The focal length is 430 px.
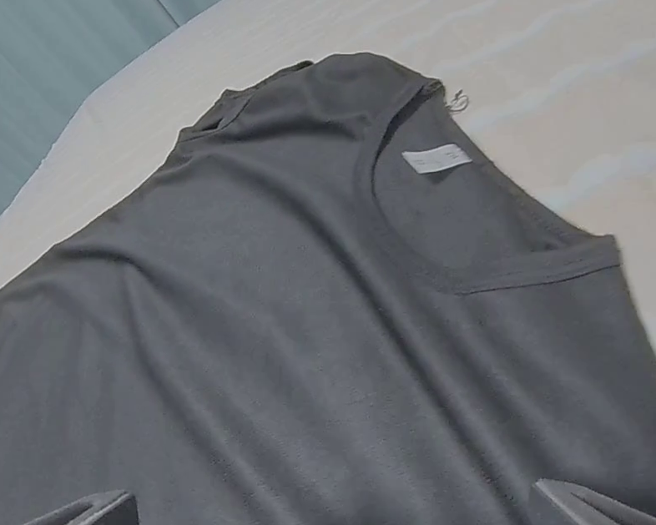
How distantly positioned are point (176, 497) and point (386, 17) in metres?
0.44

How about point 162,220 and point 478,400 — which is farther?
point 162,220

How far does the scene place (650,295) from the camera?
0.444 feet

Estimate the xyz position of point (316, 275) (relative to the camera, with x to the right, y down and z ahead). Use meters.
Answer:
(-0.006, 0.007, 0.219)

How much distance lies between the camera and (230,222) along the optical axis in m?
0.29

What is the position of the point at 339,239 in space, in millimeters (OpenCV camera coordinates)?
(6, -12, 224)

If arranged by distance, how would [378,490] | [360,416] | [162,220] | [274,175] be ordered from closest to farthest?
[378,490] < [360,416] < [274,175] < [162,220]

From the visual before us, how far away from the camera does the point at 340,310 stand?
198 mm

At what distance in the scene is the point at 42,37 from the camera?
4.700 feet

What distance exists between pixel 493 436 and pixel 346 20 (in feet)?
1.50

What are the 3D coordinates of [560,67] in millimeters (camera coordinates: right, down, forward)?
(141, -119, 233)

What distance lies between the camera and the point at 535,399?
13.0cm

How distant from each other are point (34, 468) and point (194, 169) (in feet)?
0.89

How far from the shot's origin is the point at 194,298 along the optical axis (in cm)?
25.9

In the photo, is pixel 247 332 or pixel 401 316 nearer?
pixel 401 316

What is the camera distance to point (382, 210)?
0.22 m

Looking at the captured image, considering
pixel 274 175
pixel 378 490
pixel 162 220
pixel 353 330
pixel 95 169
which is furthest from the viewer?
pixel 95 169

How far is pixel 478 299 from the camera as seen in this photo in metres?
0.16

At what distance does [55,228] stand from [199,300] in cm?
41.0

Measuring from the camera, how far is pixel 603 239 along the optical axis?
15.2 cm

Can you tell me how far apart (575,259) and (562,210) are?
0.111 feet

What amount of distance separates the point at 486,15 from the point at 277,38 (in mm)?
309
